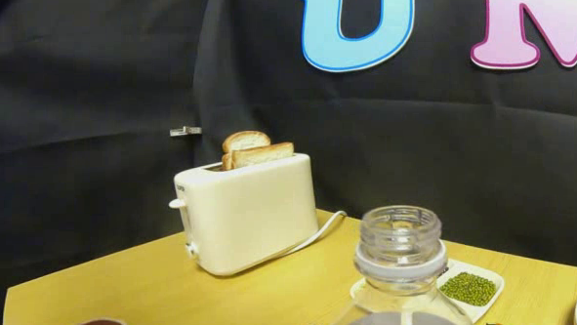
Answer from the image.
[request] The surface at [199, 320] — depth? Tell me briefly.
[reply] 33.5 cm.
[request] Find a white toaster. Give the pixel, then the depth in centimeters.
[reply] [246, 215], 45.4 cm
